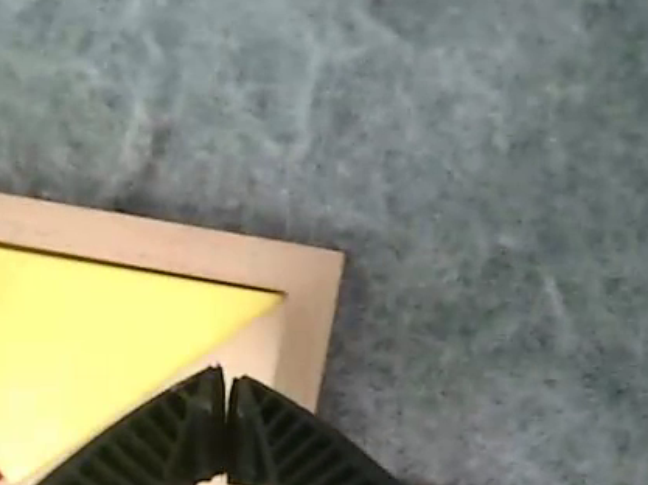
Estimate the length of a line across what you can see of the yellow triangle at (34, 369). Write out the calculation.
Physical size: about 5.0 cm
Edge pixels: (16, 479), (54, 257)
Size in the image = sqrt((54 - 16)^2 + (479 - 257)^2) = 225 px
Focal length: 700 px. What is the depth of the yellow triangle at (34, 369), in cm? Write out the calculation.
Distance from the camera = focal length * physical size / size in the image = 700 * 5.0 / 225 = 15.6 cm
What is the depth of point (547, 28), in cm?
14.9
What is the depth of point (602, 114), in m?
0.15
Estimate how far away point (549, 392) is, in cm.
16.0
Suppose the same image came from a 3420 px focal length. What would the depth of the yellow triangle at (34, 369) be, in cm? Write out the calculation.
Distance from the camera = focal length * physical size / size in the image = 3420 * 5.0 / 225 = 76.0 cm
